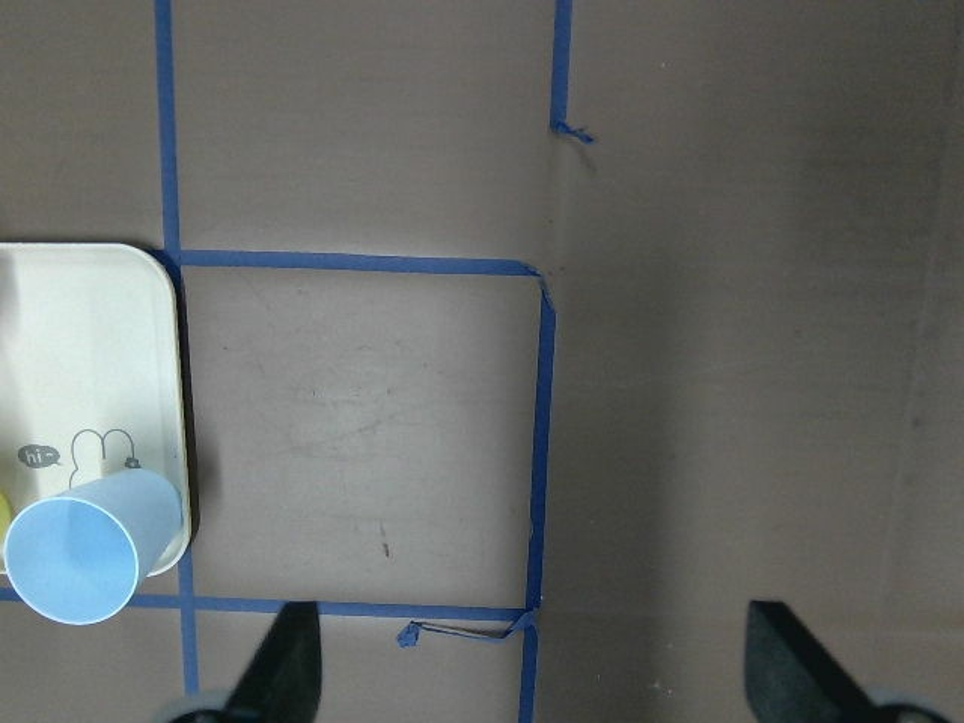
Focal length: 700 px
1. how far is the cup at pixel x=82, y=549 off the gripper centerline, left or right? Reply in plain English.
The left-right offset of the cup at pixel x=82, y=549 with respect to the end effector is 11 inches left.
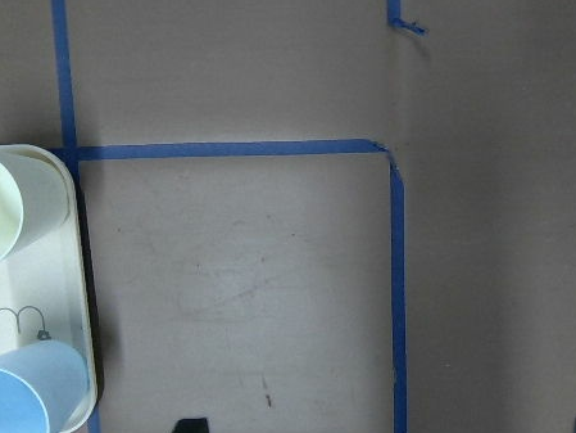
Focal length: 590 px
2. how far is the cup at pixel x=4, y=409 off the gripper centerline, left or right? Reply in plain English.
The left-right offset of the cup at pixel x=4, y=409 with respect to the end effector is 10 inches left.
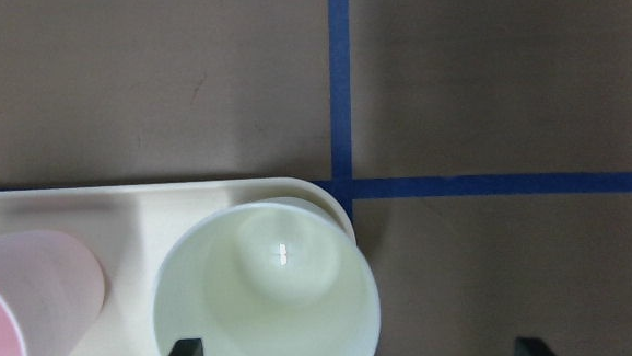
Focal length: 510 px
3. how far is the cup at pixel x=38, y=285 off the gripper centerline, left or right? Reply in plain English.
The left-right offset of the cup at pixel x=38, y=285 with respect to the end effector is 5 inches left.
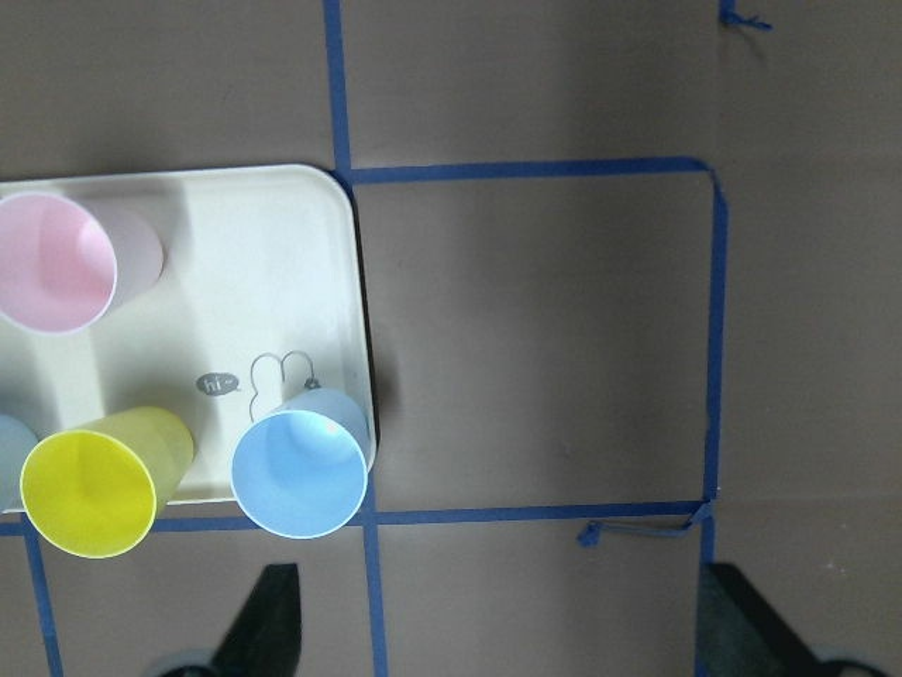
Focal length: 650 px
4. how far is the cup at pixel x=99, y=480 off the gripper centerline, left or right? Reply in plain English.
The left-right offset of the cup at pixel x=99, y=480 with respect to the end effector is 9 inches left.
